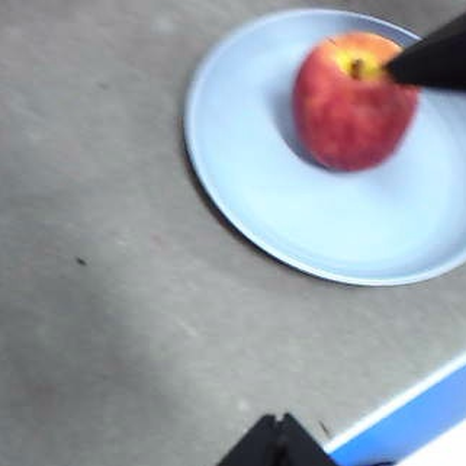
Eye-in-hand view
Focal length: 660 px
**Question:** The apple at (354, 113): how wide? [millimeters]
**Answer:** 69 millimeters.

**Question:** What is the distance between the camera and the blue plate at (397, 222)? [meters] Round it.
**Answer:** 0.40 meters.

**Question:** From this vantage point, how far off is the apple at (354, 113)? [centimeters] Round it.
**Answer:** 36 centimeters.

